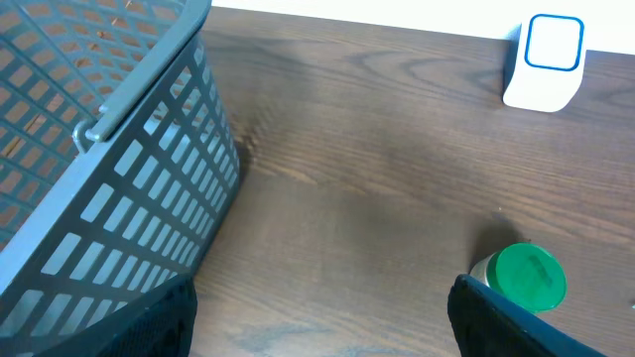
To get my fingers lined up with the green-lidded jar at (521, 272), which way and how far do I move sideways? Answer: It comes to 20.1 cm right.
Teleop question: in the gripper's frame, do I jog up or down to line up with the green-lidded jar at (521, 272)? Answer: The gripper should go down.
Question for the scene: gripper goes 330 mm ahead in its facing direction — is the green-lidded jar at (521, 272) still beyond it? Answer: no
